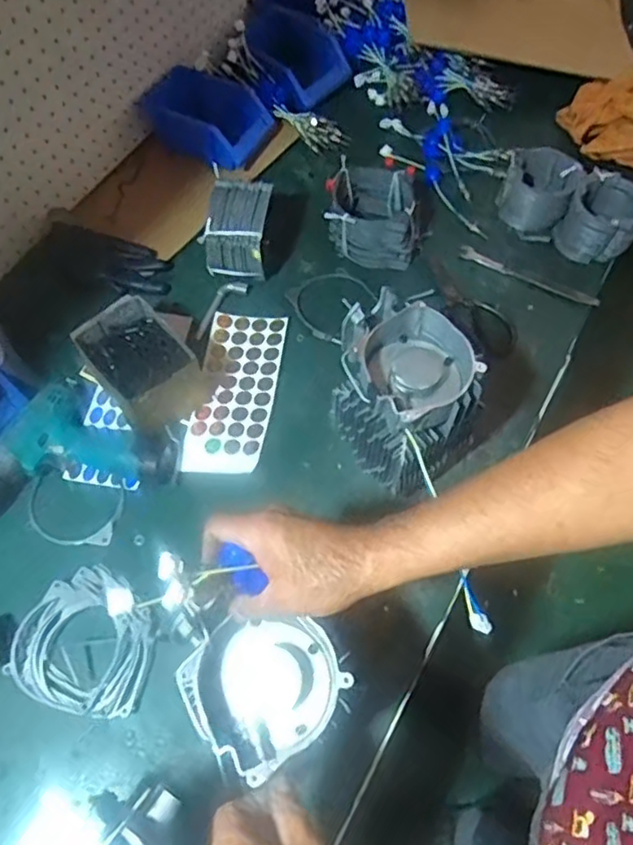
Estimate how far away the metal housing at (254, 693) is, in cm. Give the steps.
Edge pixels: (199, 736), (326, 632)
Physical size across the view ≈ 13.0 cm
Apparent size = √((326 - 199)² + (736 - 632)²) = 164 px
Focal length ≈ 630 px
Distance from the camera = focal length · physical size / apparent size = 630 · 13.0 / 164 = 49.9 cm
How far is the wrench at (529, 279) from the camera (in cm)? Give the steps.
Edge pixels: (459, 250), (597, 305)
Physical size across the view ≈ 21.7 cm
Apparent size = √((597 - 459)² + (305 - 250)²) = 149 px
Distance from the camera = focal length · physical size / apparent size = 630 · 21.7 / 149 = 91.8 cm
